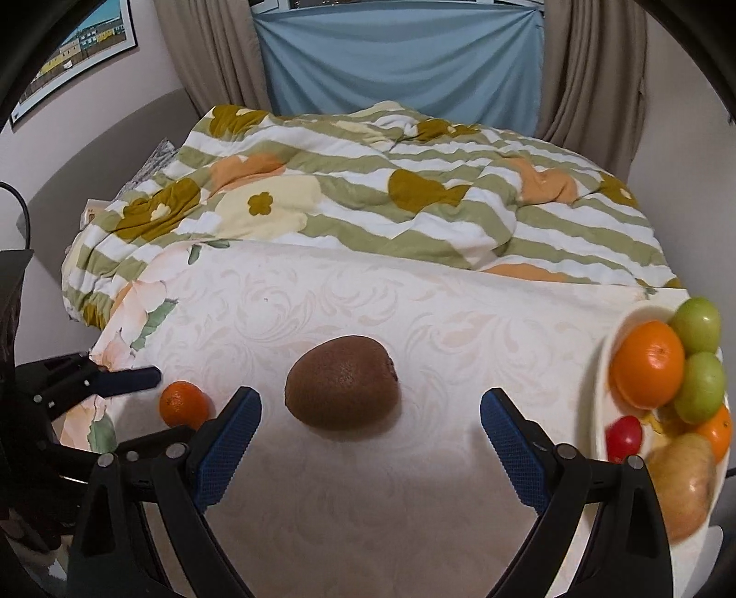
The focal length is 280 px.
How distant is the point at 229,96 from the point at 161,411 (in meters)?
1.490

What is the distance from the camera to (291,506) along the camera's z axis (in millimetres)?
131

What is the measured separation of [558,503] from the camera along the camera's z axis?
0.045 meters

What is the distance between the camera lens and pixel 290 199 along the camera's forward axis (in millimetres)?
585

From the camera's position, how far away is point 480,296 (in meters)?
0.200

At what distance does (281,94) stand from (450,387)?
1.592 metres

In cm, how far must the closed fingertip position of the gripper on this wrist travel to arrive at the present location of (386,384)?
1.2

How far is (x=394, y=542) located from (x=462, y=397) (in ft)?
0.311

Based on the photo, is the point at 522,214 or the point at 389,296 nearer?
the point at 389,296

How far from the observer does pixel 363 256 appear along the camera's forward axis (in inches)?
9.63

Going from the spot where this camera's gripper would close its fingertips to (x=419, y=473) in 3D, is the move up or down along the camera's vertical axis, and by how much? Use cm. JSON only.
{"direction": "down", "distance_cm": 5.2}

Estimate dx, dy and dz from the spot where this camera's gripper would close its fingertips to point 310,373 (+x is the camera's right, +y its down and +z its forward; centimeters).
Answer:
(-3.1, -0.6, 1.2)

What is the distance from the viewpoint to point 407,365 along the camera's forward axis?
0.176 m

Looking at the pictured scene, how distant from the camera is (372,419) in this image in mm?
139

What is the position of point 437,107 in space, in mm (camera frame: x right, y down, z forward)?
(318, -958, 1022)

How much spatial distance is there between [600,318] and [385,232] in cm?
40.7

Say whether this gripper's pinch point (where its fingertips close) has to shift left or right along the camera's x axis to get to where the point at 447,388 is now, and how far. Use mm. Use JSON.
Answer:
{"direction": "right", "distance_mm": 47}

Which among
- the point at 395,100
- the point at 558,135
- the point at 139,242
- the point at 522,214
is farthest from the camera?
the point at 395,100

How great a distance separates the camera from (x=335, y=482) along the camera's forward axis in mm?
138

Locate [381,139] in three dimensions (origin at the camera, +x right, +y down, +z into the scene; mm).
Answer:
(41, -549, 764)

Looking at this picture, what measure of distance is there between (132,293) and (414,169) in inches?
26.82

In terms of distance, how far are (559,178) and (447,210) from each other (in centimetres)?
42.5

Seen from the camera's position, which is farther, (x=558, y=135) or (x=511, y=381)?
(x=558, y=135)

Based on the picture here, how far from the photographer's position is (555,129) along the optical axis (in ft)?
2.608

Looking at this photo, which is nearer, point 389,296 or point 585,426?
point 585,426

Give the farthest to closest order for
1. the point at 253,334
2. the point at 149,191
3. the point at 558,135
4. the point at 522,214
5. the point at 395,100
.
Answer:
the point at 395,100 > the point at 558,135 > the point at 149,191 > the point at 522,214 > the point at 253,334

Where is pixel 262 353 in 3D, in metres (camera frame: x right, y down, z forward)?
(-0.075, 0.028, 0.191)
